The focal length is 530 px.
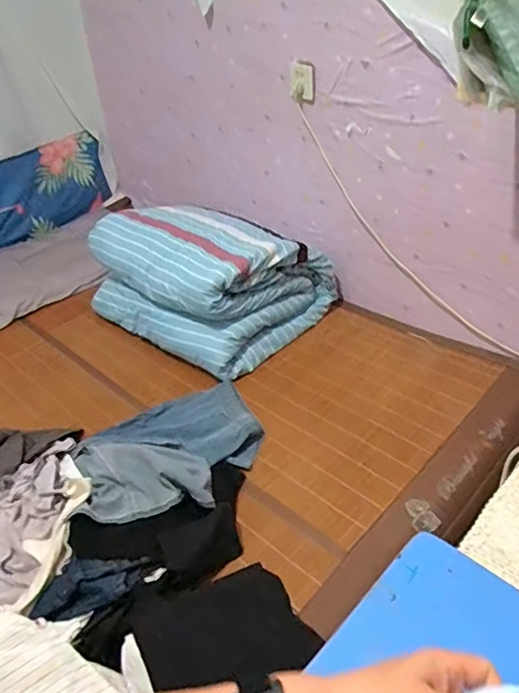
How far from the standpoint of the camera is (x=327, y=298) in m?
1.76

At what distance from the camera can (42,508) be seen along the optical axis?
1.09 metres

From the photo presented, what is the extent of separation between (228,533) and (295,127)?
3.983ft

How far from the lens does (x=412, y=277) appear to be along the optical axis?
1.64m

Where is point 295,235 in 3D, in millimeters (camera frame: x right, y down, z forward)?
(123, -376, 1821)

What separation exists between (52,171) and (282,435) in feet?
5.49

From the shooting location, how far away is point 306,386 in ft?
4.96

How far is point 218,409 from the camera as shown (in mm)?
1427

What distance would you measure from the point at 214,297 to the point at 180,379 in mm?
279

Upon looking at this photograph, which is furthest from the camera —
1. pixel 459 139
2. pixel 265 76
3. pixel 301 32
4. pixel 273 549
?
pixel 265 76

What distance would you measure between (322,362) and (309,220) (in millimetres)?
505

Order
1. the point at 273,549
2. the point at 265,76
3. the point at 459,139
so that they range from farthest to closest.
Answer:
the point at 265,76
the point at 459,139
the point at 273,549

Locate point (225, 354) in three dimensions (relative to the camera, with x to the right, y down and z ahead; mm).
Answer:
(-97, 22, 1504)

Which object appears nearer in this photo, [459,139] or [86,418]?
[459,139]

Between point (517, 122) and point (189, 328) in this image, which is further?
point (189, 328)

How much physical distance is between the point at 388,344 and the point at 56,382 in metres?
1.06

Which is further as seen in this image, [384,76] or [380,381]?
[380,381]

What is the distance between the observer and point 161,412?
1.43 meters

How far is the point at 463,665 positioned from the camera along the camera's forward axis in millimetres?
339

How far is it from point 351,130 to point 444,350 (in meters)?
0.70

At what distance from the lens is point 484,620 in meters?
0.64

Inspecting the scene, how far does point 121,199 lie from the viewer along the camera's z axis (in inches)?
97.55

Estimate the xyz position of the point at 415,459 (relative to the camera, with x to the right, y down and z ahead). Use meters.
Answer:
(0.366, 0.264, 1.257)
